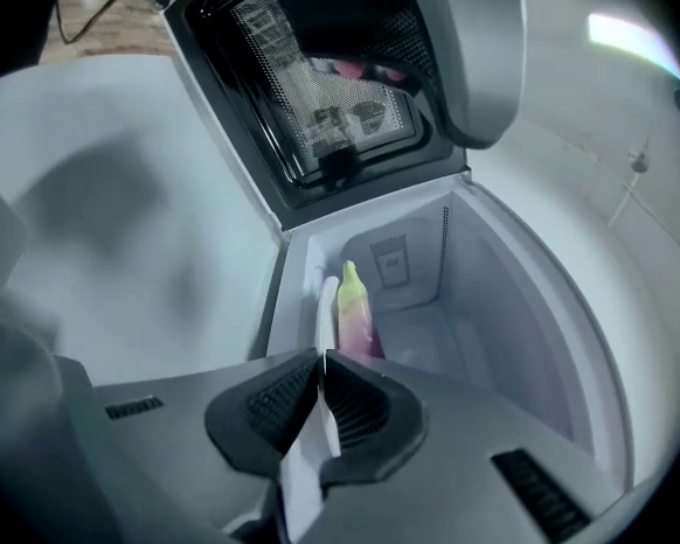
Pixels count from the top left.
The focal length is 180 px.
30 cm — is the spot at pixel (250,269) closer than that to the camera? Yes or no?
yes

35 cm — is the spot at pixel (235,143) closer than that to the camera? Yes or no?
yes

30 cm — is the spot at pixel (230,330) closer than that to the camera? Yes or no?
yes

10 cm — is the spot at pixel (265,277) closer than that to the camera? Yes or no?
no

8 cm — is the spot at pixel (249,139) closer than that to the camera? Yes or no?
no

